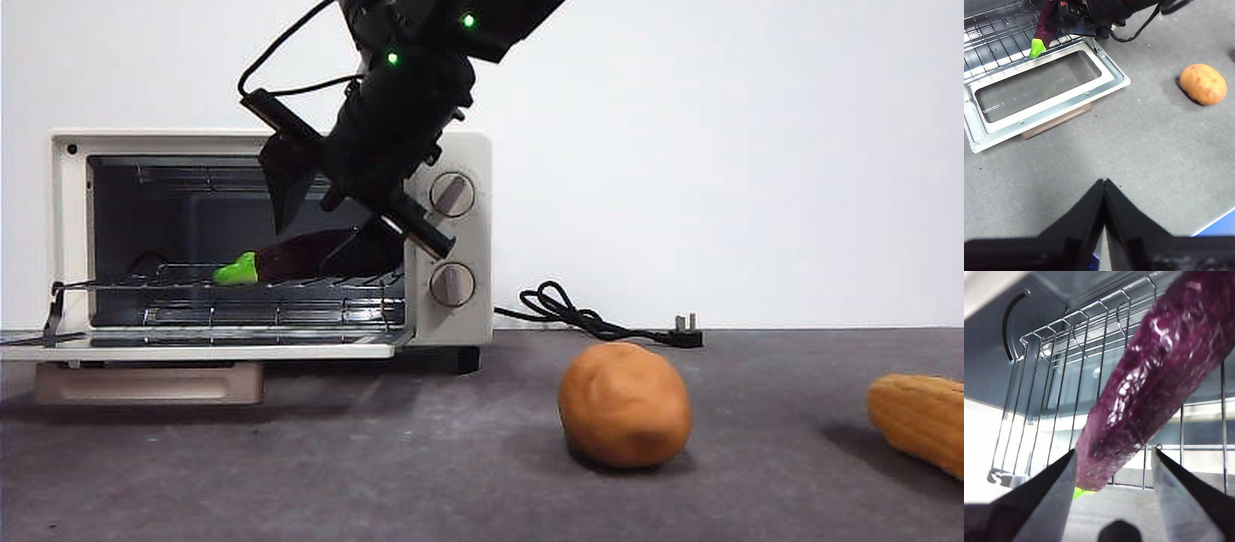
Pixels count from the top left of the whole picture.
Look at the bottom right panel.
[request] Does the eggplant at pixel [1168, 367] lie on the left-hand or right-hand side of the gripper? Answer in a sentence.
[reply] It's right for the eggplant at pixel [1168, 367].
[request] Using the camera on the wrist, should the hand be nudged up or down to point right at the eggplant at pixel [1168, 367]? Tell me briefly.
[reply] Needs to go up.
